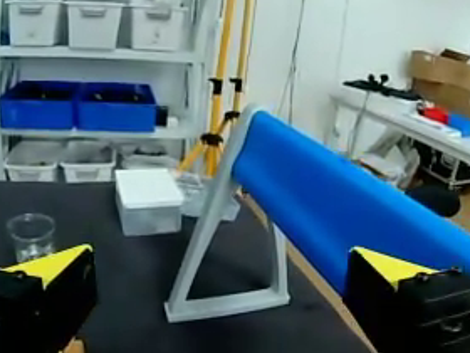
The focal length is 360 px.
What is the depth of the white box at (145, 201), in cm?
59.6
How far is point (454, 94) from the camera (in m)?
2.62
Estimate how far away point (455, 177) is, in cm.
257.1
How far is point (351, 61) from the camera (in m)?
2.82
